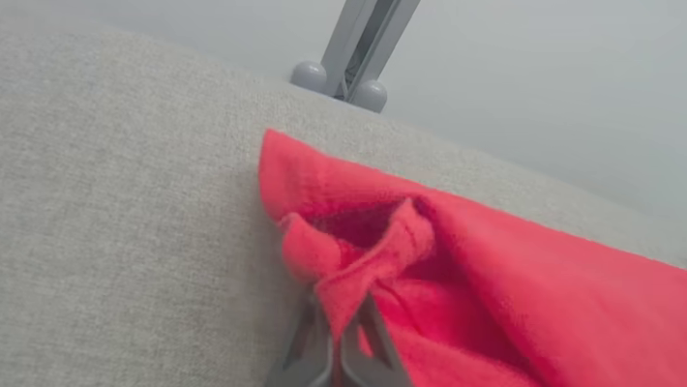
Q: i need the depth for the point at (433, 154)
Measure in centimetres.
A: about 29.3 cm
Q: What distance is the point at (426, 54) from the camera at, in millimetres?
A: about 570 mm
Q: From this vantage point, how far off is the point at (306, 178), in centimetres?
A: about 16.3 cm
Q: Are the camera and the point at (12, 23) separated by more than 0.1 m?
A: yes
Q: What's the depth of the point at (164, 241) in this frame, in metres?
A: about 0.164 m
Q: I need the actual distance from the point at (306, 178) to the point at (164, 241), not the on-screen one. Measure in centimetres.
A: about 5.3 cm
